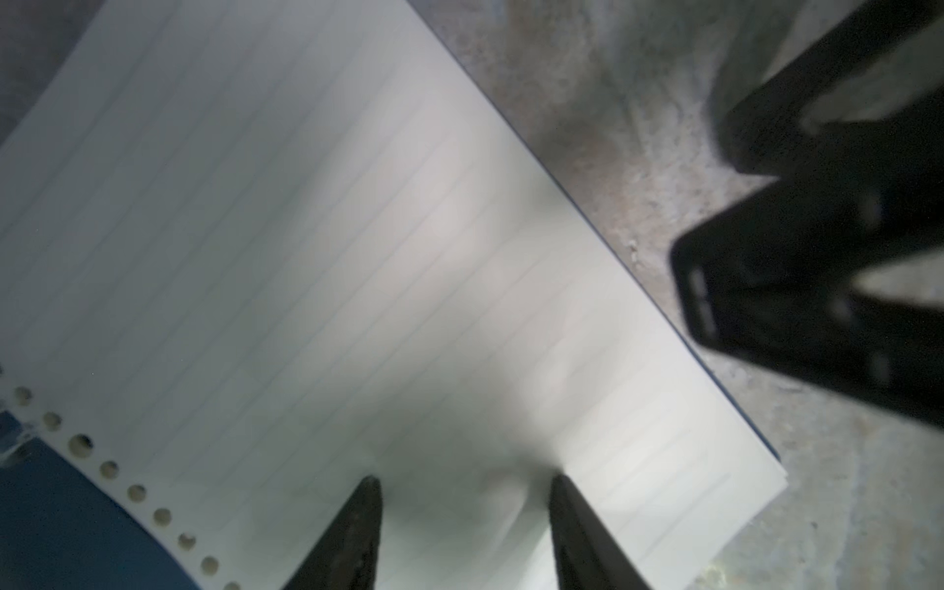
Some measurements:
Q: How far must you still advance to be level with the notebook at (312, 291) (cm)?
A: 1.8 centimetres
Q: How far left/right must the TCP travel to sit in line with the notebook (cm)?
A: left 4.1 centimetres
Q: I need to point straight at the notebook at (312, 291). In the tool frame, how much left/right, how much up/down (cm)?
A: left 4.1 centimetres, up 5.0 centimetres
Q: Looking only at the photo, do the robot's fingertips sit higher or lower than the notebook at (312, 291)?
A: lower
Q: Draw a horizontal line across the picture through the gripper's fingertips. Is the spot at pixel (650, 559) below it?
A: yes
